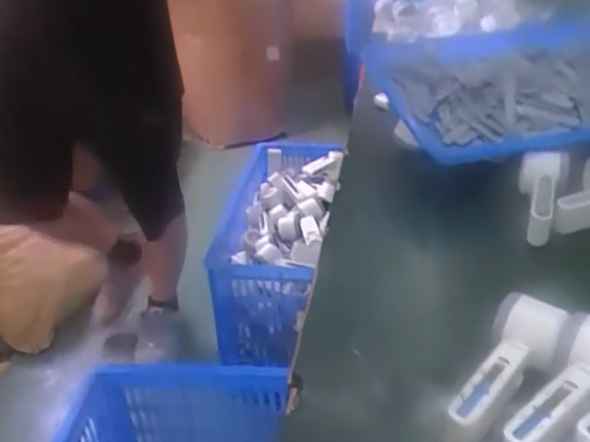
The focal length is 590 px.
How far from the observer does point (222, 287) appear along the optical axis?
1214mm

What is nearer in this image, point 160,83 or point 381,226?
point 381,226

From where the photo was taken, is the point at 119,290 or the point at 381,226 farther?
the point at 119,290

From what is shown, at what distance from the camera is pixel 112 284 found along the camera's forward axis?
150.8 centimetres

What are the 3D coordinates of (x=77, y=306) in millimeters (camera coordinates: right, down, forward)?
(-578, 227, 1562)

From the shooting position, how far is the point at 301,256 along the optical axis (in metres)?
1.255

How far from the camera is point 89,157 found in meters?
1.250

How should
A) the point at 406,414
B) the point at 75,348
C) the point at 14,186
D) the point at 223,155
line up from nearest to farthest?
the point at 406,414, the point at 14,186, the point at 75,348, the point at 223,155

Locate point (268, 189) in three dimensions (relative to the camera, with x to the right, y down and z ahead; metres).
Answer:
(-0.065, -0.076, 1.418)

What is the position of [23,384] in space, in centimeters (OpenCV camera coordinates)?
(-67.3, 40.5, 145.2)

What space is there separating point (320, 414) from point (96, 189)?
39.09 inches

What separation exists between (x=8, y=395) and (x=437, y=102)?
4.079 ft

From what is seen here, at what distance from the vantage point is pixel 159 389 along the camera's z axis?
3.249 feet

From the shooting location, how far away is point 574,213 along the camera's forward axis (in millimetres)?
673

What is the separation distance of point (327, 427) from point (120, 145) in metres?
0.850

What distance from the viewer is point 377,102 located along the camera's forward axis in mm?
989

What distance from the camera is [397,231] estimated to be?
795mm

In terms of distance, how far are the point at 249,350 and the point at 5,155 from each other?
0.705 metres

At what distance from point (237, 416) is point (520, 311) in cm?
63.9

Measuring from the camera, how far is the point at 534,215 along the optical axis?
2.144 feet

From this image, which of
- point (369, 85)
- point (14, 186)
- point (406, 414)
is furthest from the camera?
point (14, 186)

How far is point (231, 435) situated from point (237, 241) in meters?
0.454
